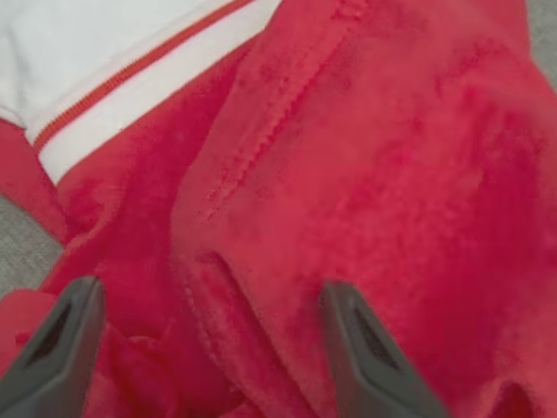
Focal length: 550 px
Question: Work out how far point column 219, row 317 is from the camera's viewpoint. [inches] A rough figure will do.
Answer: around 4 in

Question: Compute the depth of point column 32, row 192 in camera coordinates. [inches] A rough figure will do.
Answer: around 6 in

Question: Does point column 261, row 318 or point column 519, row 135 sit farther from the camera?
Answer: point column 519, row 135

